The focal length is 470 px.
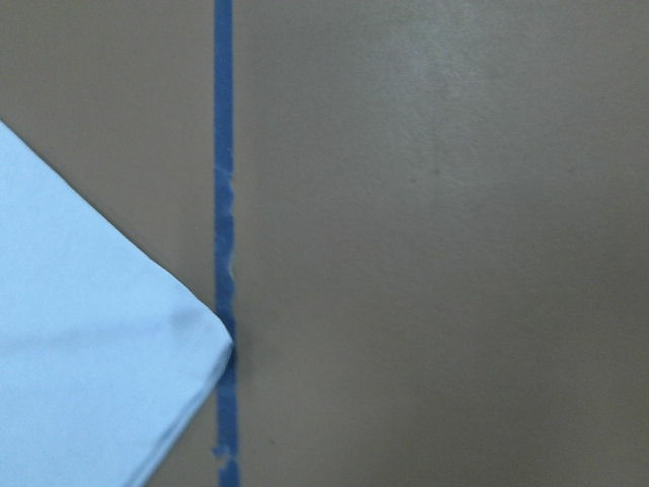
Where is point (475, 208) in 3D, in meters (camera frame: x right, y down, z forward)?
(0.066, -0.015, 0.206)

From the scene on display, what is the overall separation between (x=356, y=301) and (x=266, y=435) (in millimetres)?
72

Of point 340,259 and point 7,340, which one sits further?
point 7,340

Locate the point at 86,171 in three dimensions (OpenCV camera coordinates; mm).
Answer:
(-124, -36, 244)

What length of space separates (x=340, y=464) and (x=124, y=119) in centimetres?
19.9

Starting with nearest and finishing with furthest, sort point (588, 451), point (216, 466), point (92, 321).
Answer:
point (588, 451), point (216, 466), point (92, 321)

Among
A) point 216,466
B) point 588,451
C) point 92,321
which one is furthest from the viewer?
point 92,321

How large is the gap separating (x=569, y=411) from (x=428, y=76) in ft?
0.513

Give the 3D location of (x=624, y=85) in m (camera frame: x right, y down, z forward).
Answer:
(0.129, -0.067, 0.202)

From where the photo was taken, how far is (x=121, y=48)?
0.821 ft

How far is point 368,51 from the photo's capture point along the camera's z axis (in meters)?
0.225

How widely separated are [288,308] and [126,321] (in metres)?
0.081

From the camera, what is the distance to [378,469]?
198 mm

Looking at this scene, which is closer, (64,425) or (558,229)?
(558,229)

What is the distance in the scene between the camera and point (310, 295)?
0.214m

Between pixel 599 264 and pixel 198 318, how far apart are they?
177 mm

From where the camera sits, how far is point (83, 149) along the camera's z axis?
246mm

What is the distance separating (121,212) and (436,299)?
160 millimetres

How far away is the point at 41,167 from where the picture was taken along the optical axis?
0.247 meters

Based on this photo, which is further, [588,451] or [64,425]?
[64,425]

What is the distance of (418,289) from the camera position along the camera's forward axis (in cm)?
20.6

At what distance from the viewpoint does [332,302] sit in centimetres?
21.1

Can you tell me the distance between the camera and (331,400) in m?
0.206
